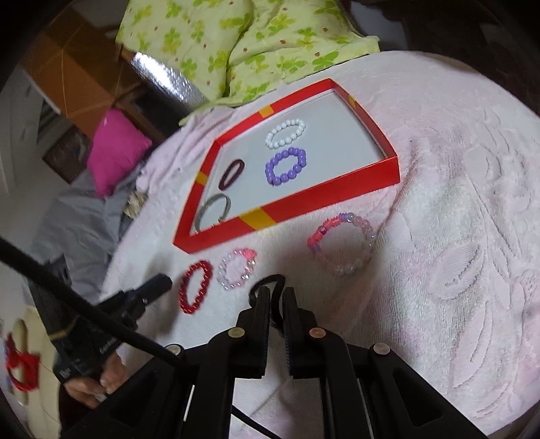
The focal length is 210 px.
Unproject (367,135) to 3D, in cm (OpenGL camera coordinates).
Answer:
(10.7, 11.7, -19.8)

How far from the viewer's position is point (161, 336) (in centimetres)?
22.7

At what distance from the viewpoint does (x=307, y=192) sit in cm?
16.8

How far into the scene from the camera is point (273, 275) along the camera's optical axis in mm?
177

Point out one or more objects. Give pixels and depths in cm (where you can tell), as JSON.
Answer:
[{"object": "magenta pillow", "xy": [114, 151], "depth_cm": 67.0}, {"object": "red bead bracelet", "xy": [195, 286]}, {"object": "red tray", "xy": [338, 196], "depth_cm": 17.1}, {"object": "dark red ring", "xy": [231, 174]}, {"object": "clear pink bracelet", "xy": [236, 268]}, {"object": "green floral quilt", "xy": [236, 44]}]

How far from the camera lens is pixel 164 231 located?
1.232 feet

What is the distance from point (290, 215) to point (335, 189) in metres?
0.050

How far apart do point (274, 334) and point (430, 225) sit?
5.72 inches

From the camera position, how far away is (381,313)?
115 mm

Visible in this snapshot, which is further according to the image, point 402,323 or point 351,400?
point 402,323

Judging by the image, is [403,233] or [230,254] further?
[230,254]

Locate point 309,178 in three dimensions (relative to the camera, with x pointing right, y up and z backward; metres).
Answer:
(0.038, 0.063, -0.210)

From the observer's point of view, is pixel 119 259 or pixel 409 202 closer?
pixel 409 202

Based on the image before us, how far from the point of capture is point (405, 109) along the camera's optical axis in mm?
193

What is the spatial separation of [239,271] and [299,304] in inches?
2.95

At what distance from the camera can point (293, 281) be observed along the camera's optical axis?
6.42 inches

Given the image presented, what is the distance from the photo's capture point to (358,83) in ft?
0.941

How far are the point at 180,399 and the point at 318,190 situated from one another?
16.5 cm
